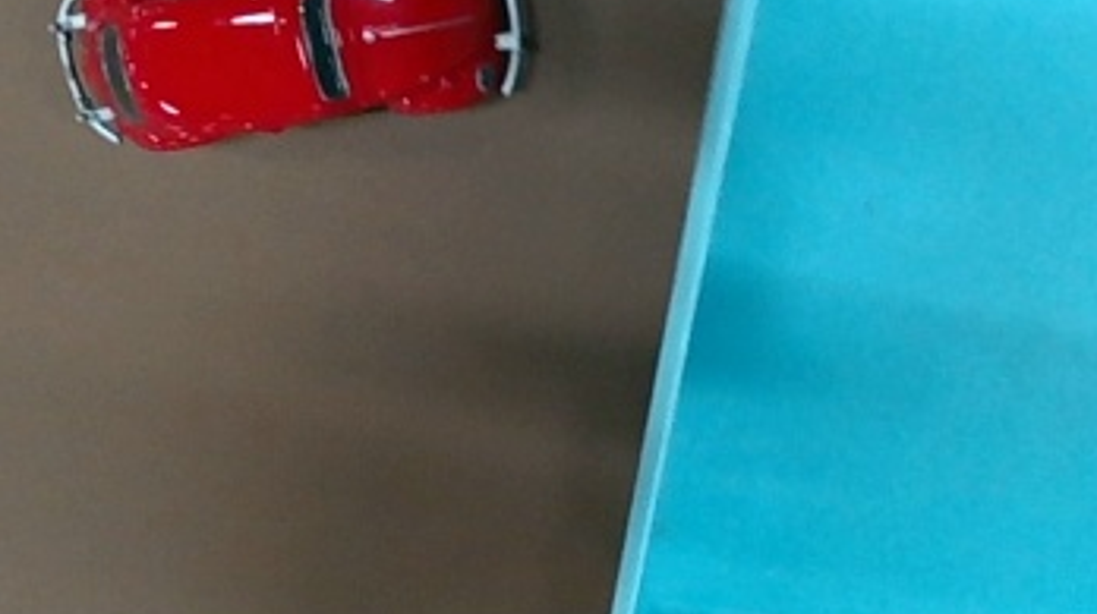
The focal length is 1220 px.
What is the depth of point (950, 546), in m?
0.35
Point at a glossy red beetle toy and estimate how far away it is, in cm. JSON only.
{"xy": [256, 39], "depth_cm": 27.8}
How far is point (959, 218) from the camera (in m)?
0.32
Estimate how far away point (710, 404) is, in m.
0.34
